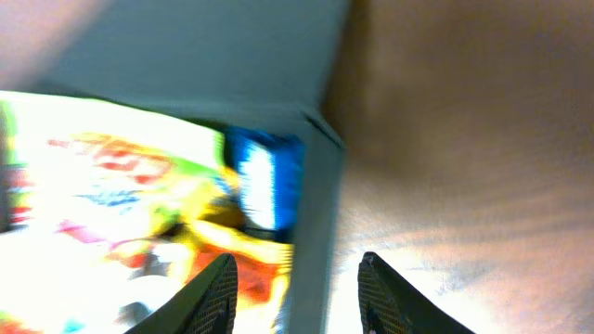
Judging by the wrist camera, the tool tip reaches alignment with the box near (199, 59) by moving up.
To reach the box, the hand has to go left.
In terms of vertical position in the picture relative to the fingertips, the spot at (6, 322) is further down.
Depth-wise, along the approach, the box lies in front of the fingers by 18.9cm.
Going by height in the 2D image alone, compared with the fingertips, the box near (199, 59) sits higher.
